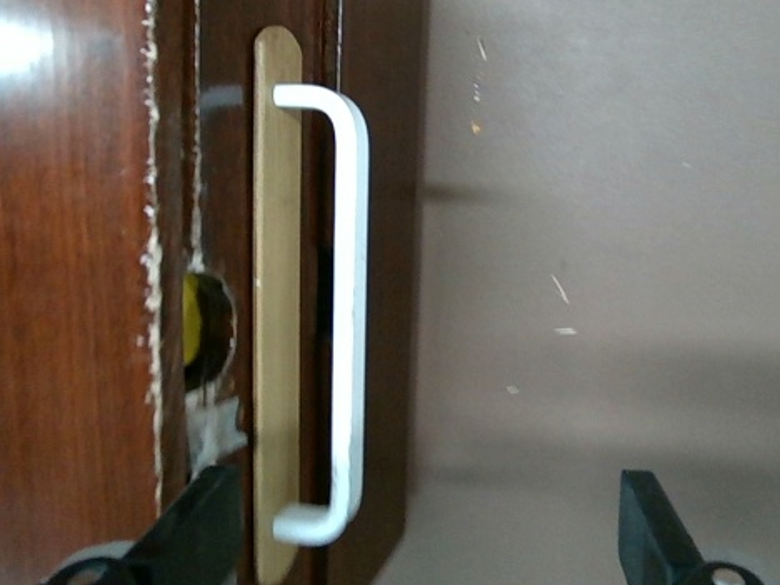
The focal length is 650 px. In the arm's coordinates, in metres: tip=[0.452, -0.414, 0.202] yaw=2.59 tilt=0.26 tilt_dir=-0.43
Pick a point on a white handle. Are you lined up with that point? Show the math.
White handle: at (302, 524)
Spot straight below the gripper: (548, 306)
Error right in the picture ≈ -0.066 m
Error up in the picture ≈ -0.046 m
Picture right, in the arm's axes = (cos(yaw), sin(yaw)) = (cos(2.59), sin(2.59)) = (-0.852, 0.524)
Picture up, in the arm's axes = (-sin(yaw), cos(yaw)) = (-0.524, -0.852)
Move = error right × picture right + error up × picture up = -0.066 × (-0.852, 0.524) + (-0.046) × (-0.524, -0.852) = (0.080, 0.005) m
Goal = tip + move = (0.452, -0.414) + (0.080, 0.005) = (0.532, -0.409) m
Distance to move = √(0.080² + 0.005²) = 0.080 m
Lined up (within 0.02 m)? 0.080 ≥ 0.02, so no
